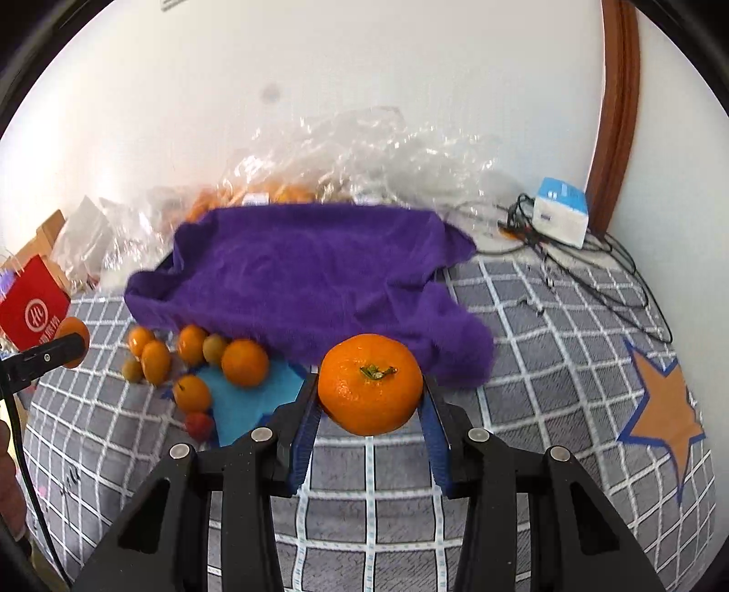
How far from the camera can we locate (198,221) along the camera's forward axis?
1.118 ft

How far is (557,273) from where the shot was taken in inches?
11.40

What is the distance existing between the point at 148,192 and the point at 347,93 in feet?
1.243

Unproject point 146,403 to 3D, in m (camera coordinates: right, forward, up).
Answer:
(-0.209, 0.189, -0.088)

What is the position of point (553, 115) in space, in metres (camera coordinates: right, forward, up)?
(0.333, 0.334, 0.353)

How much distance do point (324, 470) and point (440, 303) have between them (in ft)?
0.495

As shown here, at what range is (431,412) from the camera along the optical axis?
89 mm

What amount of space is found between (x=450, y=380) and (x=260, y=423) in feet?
0.482

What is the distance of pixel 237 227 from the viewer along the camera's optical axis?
36.3 cm

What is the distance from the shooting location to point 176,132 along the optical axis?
375 millimetres

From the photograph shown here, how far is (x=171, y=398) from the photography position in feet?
0.635

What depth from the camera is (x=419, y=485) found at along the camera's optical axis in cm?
15.3

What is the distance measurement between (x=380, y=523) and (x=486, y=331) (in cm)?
15.6

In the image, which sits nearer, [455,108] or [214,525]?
[214,525]

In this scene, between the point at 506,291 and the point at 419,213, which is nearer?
the point at 506,291

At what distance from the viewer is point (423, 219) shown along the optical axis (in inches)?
12.42

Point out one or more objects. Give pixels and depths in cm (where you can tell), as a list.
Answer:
- tangerine (370,384): 9.5 cm
- purple towel (310,283): 28.4 cm
- red box (33,310)
- small red fruit (199,426): 16.6 cm
- white-blue box (560,211): 31.7 cm

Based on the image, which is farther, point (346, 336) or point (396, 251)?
point (396, 251)
